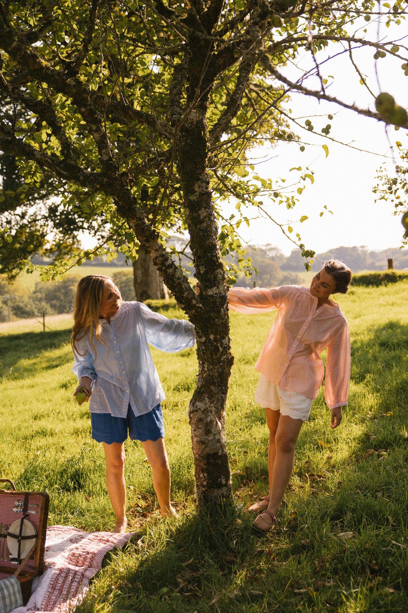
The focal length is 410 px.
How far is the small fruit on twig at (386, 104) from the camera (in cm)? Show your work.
Edges: (385, 92), (385, 114)
Real size ≈ 4.9 cm
Size in the image = 114 − 92 = 22 px
Distance from the camera = focal length × real size / size in the image = 410 × 4.9 / 22 = 91.3 cm
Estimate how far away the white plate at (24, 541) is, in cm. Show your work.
Edges: (20, 519), (20, 560)
Real size ≈ 28.4 cm
Size in the image = 560 − 519 = 41 px
Distance from the camera = focal length × real size / size in the image = 410 × 28.4 / 41 = 284.0 cm
